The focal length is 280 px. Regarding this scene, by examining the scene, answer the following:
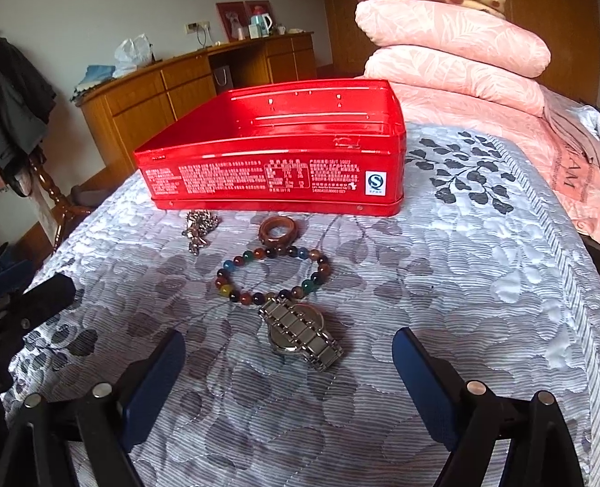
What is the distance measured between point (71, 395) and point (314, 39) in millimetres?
4106

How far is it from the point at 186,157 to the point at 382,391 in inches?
8.78

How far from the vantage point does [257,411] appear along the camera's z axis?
0.393ft

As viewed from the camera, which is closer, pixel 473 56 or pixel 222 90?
pixel 473 56

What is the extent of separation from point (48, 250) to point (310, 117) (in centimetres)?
174.4

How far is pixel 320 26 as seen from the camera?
3.06m

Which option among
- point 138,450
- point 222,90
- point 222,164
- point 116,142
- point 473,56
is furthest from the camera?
point 222,90

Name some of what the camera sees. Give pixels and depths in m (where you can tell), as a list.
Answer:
- open red tin box [280,180]: 0.215 m
- white quilted bedspread [448,308]: 0.148 m
- coloured bead bracelet [273,276]
- silver chain necklace [199,228]
- silver metal watch [300,335]: 0.135 m
- brown wooden ring [278,230]

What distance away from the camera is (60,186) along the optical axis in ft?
4.32

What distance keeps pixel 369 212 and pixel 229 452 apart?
189 millimetres

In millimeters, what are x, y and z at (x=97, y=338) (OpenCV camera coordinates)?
(-147, 69, 156)

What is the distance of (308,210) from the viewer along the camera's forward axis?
0.23 metres

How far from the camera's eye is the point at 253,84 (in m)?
2.15

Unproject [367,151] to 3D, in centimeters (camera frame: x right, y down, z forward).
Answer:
(4.7, -6.3, 18.2)

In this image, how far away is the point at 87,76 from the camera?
111.4 cm

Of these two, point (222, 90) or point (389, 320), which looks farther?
point (222, 90)

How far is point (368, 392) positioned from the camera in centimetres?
12.1

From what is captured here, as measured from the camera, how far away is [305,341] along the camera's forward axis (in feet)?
0.43
